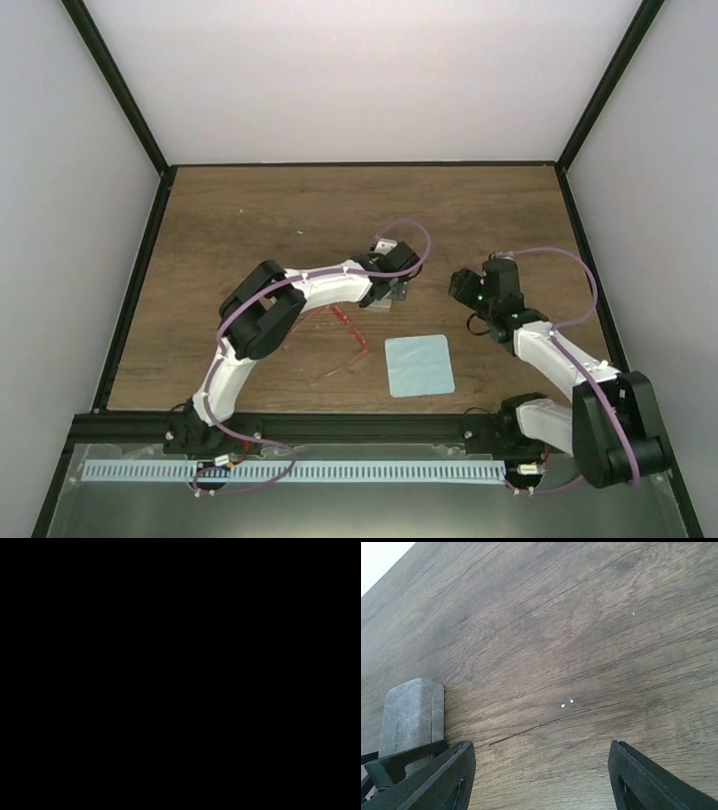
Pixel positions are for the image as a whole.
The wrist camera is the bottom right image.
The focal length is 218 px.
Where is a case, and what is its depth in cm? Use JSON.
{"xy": [412, 715], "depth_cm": 21.7}
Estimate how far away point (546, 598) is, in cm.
21.2
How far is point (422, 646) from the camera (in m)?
0.304
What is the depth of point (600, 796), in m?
0.147
